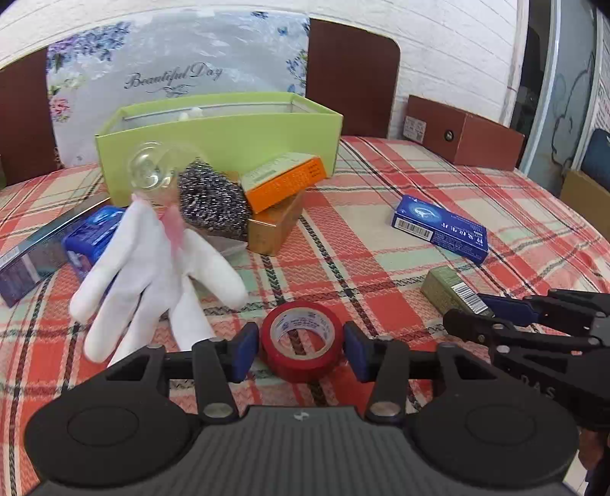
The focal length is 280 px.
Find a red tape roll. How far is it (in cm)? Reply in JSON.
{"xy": [305, 363], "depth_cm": 13.3}
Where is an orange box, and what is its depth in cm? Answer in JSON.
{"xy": [282, 179], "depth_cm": 20.7}
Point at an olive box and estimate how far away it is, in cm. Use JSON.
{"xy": [446, 286], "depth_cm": 18.5}
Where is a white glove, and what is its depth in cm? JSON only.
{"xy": [153, 267], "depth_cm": 15.2}
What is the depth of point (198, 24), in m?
0.320
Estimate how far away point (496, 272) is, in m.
0.241
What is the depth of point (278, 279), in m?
0.206
